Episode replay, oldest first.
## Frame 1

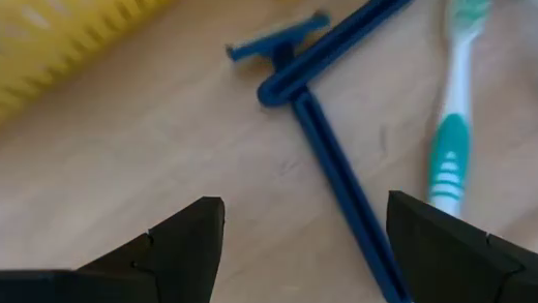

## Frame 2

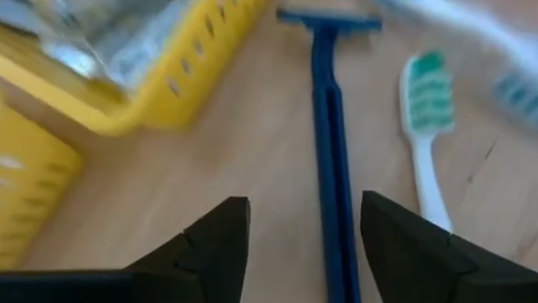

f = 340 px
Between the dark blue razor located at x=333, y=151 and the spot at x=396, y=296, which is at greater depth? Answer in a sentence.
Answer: I'd go with the dark blue razor located at x=333, y=151.
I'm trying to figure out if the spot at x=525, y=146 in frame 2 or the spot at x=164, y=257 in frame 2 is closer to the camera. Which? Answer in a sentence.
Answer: The nearer one is the spot at x=164, y=257 in frame 2.
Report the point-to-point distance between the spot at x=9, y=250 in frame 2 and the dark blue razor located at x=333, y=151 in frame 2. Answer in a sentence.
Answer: That's roughly 0.13m.
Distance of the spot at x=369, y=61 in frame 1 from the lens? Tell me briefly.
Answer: Estimated at 0.14m.
